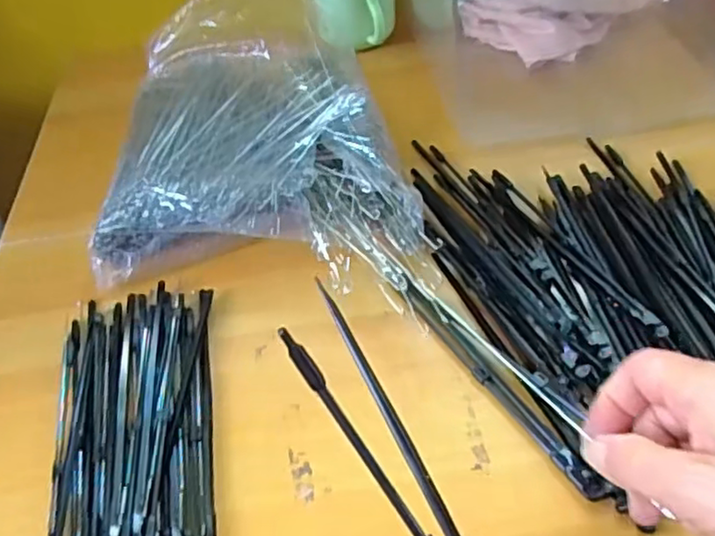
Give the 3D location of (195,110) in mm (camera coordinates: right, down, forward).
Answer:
(-121, -117, 481)

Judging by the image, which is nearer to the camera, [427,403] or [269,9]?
[427,403]

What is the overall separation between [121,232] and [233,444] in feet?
0.560

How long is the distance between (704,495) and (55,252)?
1.392 feet

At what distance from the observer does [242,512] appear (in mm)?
321

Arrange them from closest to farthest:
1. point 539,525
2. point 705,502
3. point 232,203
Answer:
point 705,502
point 539,525
point 232,203

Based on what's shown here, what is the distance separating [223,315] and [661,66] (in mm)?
431

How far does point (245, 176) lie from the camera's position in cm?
43.3

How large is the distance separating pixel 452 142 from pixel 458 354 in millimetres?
202

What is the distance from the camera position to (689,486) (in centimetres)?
21.9

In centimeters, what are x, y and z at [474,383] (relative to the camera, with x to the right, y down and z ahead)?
(6.5, 6.5, 36.1)

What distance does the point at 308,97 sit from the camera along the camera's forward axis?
486mm

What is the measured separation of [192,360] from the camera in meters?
0.382

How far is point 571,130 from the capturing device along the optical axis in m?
0.511

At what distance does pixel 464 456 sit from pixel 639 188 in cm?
24.7

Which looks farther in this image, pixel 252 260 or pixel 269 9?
pixel 269 9

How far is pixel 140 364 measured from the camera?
14.90 inches

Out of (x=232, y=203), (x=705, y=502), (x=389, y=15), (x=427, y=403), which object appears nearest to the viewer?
(x=705, y=502)

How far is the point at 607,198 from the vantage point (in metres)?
0.440

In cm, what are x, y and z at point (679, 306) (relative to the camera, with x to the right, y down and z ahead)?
(18.4, 2.2, 36.6)

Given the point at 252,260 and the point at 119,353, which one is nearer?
the point at 119,353

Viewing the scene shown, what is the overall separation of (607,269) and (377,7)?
327 millimetres

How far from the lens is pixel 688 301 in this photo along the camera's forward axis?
36.7cm
